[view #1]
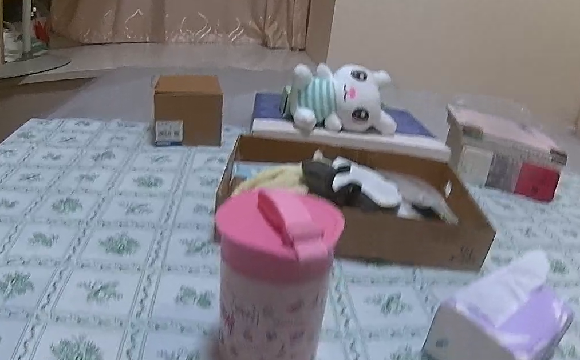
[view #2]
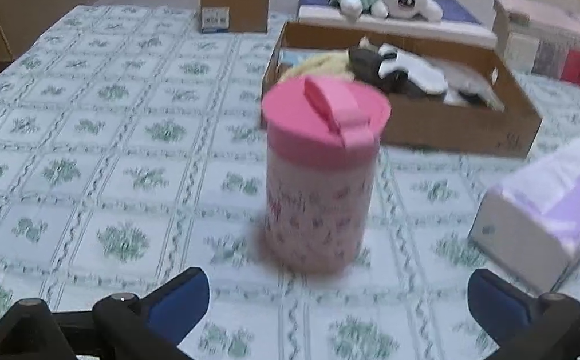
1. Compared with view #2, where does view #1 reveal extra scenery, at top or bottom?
Top
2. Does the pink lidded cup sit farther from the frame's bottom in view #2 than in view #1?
Yes
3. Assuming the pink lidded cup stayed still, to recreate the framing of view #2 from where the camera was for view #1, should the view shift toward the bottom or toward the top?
Toward the bottom
